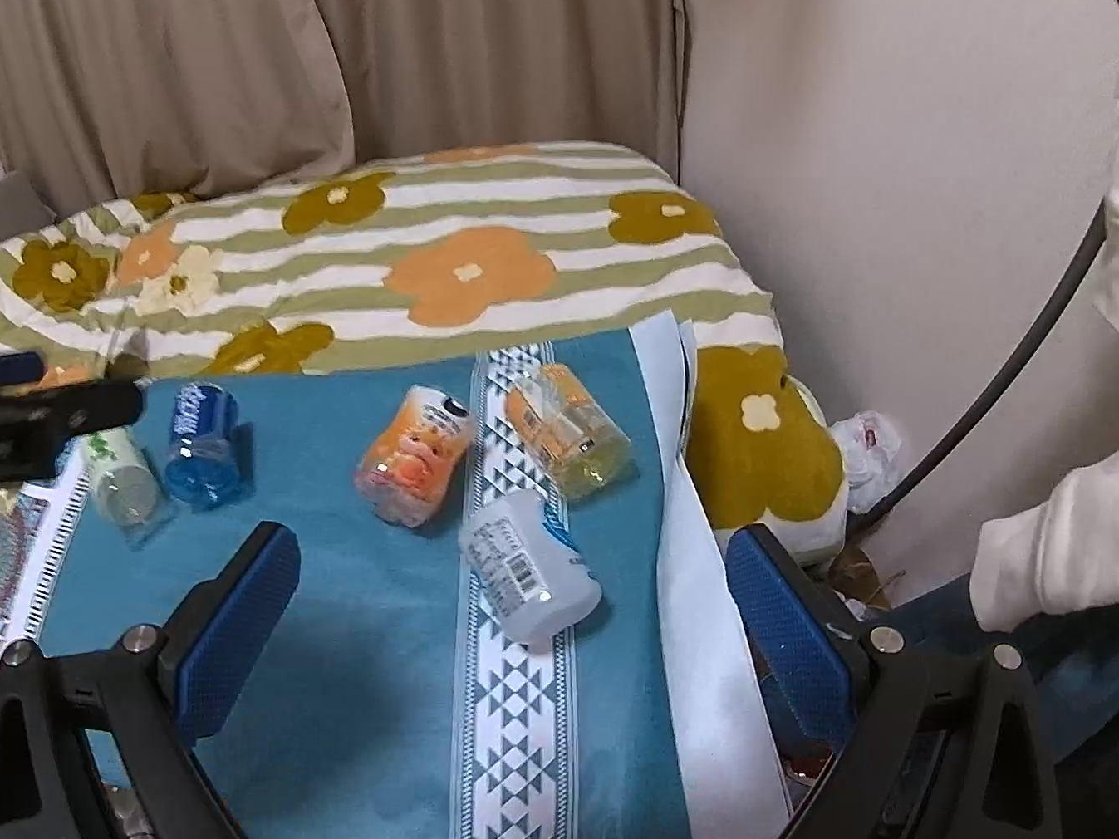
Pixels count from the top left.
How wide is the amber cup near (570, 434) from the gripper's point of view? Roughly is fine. 0.05 m.
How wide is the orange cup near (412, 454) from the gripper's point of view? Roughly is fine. 0.06 m.
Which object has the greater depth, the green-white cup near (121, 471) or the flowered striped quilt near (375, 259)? The flowered striped quilt.
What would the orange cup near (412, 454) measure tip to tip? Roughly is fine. 0.09 m.
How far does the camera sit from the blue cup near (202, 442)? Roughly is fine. 0.33 m.
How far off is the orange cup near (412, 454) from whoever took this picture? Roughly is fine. 0.31 m.
